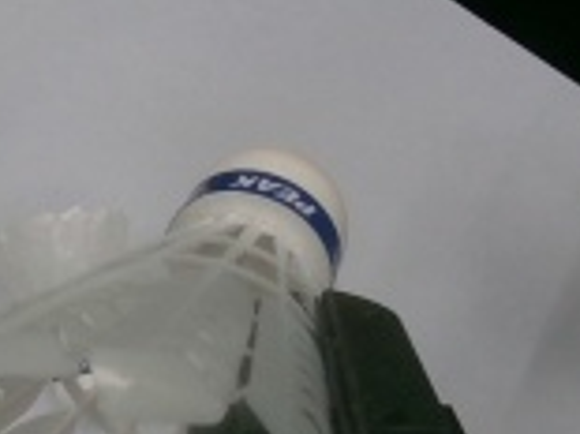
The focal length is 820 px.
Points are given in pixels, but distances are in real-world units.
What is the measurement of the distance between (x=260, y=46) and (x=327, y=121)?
59 mm

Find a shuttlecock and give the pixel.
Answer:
(188, 312)

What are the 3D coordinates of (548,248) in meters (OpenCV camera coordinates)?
(0.140, 0.018, 0.455)

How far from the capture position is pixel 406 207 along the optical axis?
44.2cm

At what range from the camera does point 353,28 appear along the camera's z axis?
0.505 meters

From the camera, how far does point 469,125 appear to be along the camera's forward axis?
1.606ft

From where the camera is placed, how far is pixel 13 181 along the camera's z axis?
0.377 metres

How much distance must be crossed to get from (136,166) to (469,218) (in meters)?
0.181

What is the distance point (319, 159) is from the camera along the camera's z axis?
44.2 cm

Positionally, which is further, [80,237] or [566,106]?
[566,106]

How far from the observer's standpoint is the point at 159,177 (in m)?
0.404

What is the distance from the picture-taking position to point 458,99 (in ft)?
1.634

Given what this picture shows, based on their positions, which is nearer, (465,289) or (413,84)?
(465,289)

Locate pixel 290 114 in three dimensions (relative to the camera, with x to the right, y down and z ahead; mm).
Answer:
(-1, -55, 453)

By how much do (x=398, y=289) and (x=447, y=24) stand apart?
0.202 metres

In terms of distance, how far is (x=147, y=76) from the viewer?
0.436 m

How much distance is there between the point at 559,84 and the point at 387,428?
19.41 inches
